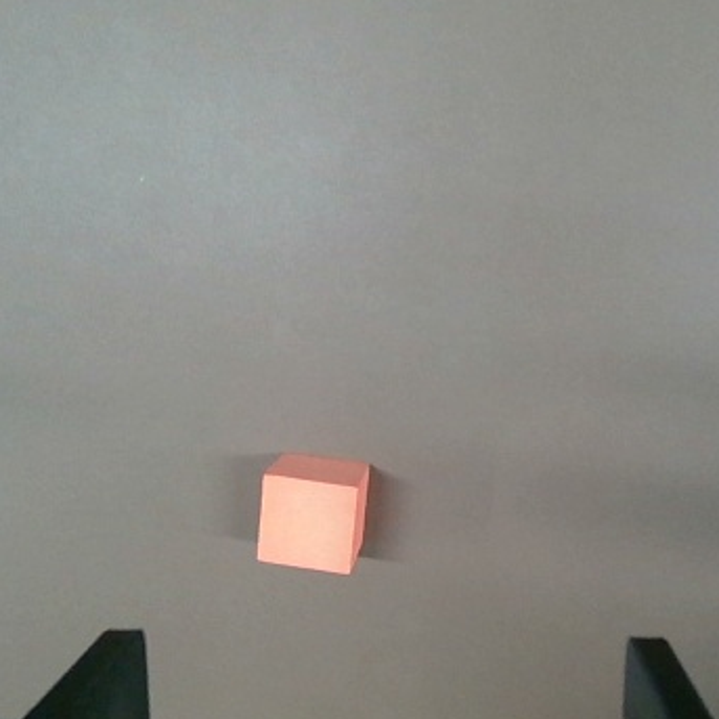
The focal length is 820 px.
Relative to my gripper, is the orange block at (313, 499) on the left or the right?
Left
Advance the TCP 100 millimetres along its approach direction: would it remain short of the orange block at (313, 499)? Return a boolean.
True
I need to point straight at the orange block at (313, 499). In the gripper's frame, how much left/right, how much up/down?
Left: 71 millimetres, down: 52 millimetres
